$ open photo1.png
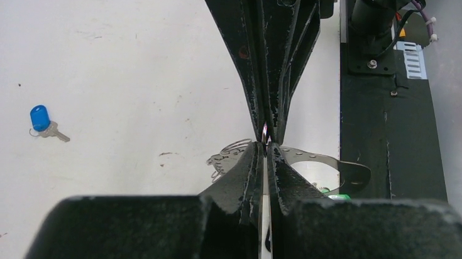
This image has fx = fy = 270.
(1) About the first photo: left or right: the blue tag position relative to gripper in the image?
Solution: Left.
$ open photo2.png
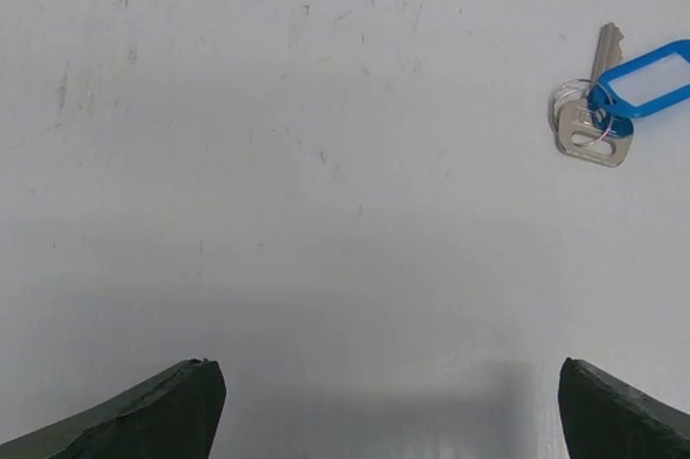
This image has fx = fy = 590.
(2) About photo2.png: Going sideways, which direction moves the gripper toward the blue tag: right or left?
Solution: Right.
